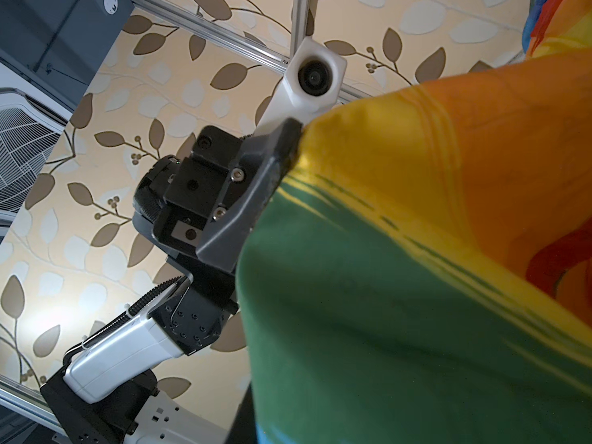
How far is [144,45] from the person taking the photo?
2.563 feet

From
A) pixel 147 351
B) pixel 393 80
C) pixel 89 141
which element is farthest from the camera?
pixel 89 141

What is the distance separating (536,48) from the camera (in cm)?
33.1

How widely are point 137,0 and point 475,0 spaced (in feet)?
2.867

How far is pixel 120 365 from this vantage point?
28.9cm

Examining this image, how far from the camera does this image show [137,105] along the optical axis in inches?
29.78

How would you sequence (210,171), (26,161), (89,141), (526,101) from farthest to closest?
(26,161)
(89,141)
(210,171)
(526,101)

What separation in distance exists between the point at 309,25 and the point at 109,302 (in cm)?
82.0

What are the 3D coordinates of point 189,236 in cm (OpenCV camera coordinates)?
(-6.7, 0.8, 16.9)

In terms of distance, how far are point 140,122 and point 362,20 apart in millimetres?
625

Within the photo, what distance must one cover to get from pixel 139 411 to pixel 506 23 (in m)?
0.806

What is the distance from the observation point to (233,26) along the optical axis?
75.1 centimetres

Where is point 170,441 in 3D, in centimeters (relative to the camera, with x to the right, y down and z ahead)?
(-16.8, 27.4, 35.8)

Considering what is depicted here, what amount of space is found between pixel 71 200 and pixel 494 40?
102.8 centimetres

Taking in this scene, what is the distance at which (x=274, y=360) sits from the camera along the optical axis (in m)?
0.062

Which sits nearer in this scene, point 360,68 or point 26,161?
point 360,68

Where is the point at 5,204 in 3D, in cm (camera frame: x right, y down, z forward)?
(-193.8, -10.6, 173.9)

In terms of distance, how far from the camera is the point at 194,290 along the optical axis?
236 mm

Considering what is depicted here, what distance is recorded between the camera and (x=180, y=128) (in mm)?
758

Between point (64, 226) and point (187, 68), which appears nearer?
point (64, 226)

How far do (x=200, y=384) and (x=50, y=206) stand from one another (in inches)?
23.46

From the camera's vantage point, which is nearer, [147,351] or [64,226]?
[147,351]

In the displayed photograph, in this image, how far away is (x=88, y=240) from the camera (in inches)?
27.69
